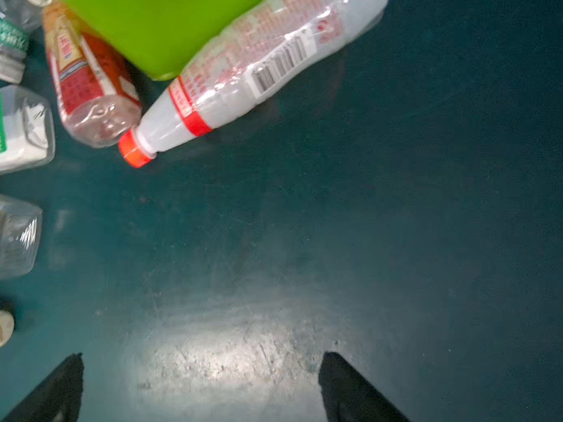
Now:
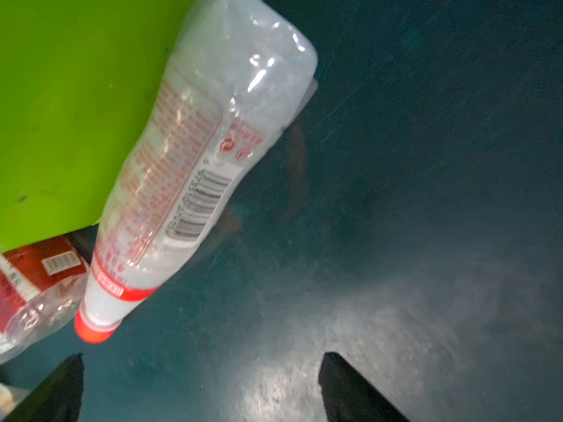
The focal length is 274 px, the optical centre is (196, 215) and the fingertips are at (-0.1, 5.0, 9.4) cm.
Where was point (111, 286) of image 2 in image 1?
[184, 105]
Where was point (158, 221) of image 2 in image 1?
[252, 60]
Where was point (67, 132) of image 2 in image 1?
out of view
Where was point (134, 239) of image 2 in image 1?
[228, 68]
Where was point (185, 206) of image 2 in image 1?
[274, 58]
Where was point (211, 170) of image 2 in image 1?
[302, 40]
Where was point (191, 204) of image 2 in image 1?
[278, 59]
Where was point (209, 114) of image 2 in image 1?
out of view
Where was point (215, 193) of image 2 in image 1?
[293, 61]
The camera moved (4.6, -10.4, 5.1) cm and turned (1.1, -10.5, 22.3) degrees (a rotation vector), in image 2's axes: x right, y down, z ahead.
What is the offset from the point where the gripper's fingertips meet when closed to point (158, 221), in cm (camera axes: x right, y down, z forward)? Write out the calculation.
Match in image 1: (252, 60)
Lens distortion: small
Without the rotation = (252, 60) rotated by (-1.1, 10.5, -22.3) degrees = (239, 42)
Shift in y = 42 - 221 = -179 px
Pixels from centre = 42 - 215 = -173 px
Depth = (focal length · move down - pixels from centre · move ahead) / shift = (274 · (-10.4) - (-173) · 5.1) / (-179) = (-2849.6 - (-882.3)) / (-179) = -1967.3 / (-179) = 11.0 cm
Right of the camera = (x - centre x) · depth / focal length = (158 - 196) · 11.0 / 274 = -1.5 cm
Down from the camera = (y - centre y) · depth / focal length = (221 - 215) · 11.0 / 274 = 0.2 cm
Offset = (right, down, depth) - fingertips = (-1.5, 0.2, 11.0) - (-0.1, 5.0, 9.4) = (-1.4, -4.8, 1.6) cm
Would closing now pinch that exact spot? no
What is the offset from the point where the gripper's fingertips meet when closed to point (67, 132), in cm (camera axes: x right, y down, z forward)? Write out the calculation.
Match in image 1: out of view, so can't triangulate
Estimated depth ≈ 10.9 cm
Right of the camera ≈ -5.2 cm
Down from the camera ≈ -3.1 cm
Offset = (right, down, depth) - fingertips = (-5.2, -3.1, 10.9) - (-0.1, 5.0, 9.4) = (-5.1, -8.1, 1.5) cm
Would closing now pinch that exact spot? no
